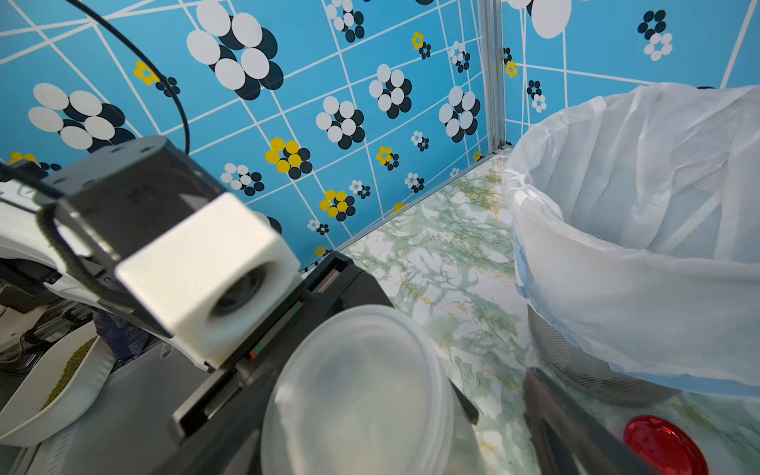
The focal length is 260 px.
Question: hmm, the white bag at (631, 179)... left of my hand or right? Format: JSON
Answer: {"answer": "right"}

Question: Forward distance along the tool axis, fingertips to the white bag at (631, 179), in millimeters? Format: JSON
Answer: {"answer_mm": 255}

